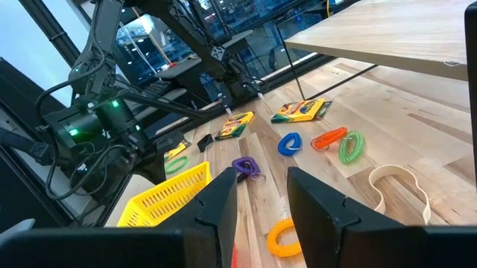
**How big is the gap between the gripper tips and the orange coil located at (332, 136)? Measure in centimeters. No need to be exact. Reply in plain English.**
The orange coil located at (332, 136) lies roughly 30 centimeters from the fingertips.

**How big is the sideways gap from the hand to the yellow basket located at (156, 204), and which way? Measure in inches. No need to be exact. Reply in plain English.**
The lateral offset of the yellow basket located at (156, 204) from the gripper fingertips is 6 inches to the left.

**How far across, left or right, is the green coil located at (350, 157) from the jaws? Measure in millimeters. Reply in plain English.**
The sideways correction needed to align the end effector with the green coil located at (350, 157) is 131 millimeters to the right.

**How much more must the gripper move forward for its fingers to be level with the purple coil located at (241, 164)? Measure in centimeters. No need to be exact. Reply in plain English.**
The remaining forward travel before the fingers are even with the purple coil located at (241, 164) is 28 centimeters.

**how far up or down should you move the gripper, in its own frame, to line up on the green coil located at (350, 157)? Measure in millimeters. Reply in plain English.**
The up/down offset of the green coil located at (350, 157) from the tool axis, in the tool frame, is 87 millimeters down.

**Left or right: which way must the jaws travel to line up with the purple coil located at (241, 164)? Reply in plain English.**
Relative to the end effector, the purple coil located at (241, 164) falls on the left.

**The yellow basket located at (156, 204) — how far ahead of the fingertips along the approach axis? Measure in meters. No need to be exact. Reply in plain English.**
Moving straight along its axis, the tool tip reaches the level of the yellow basket located at (156, 204) after 0.24 meters.

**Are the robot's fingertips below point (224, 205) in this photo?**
No.

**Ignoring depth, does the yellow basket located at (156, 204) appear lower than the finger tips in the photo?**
Yes.

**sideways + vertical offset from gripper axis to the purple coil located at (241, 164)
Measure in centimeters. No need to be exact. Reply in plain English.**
The in-plane displacement from the gripper axis to the purple coil located at (241, 164) amounts to 2 centimeters to the left and 14 centimeters down.

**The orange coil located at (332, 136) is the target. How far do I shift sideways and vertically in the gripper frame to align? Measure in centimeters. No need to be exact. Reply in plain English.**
The alignment correction needed for the orange coil located at (332, 136) in the gripper's frame is 12 centimeters to the right and 8 centimeters down.

